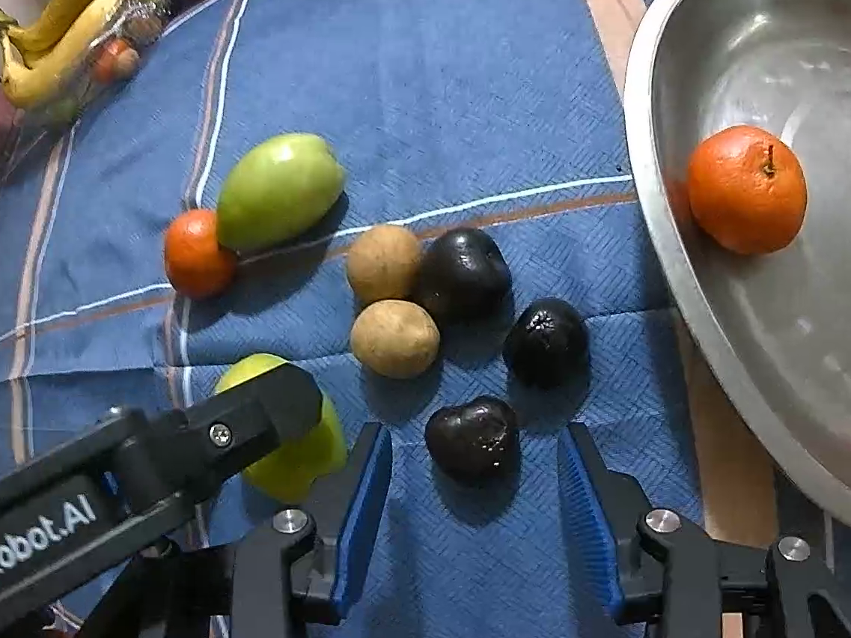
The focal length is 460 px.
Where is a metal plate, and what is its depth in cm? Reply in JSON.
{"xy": [828, 371], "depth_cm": 11.6}
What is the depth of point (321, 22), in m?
0.194
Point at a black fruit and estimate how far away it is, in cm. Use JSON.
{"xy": [545, 347], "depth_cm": 12.3}
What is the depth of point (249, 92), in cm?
19.7
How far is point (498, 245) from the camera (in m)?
0.150
